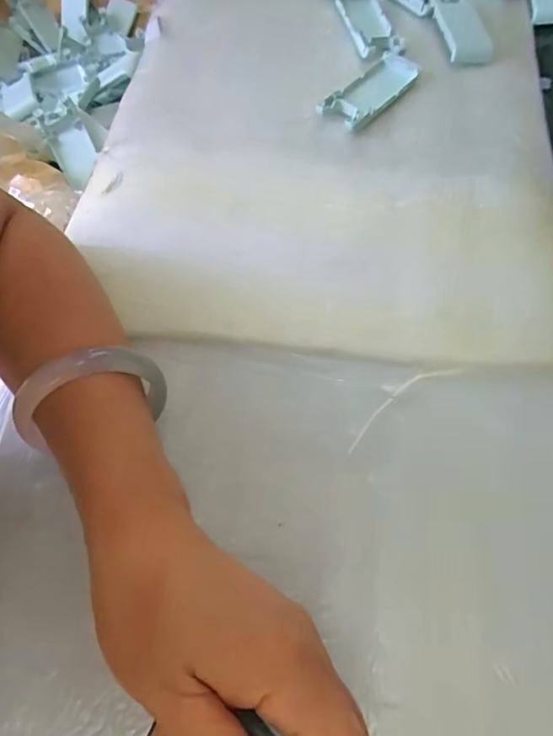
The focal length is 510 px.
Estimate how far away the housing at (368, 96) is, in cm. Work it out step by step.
Edges: (317, 109), (418, 68)
Physical size: about 9.3 cm
Size in pixels = sqrt((418 - 317)^2 + (109 - 68)^2) = 109 px
Depth = focal length * physical size / size in pixels = 510 * 9.3 / 109 = 43.5 cm
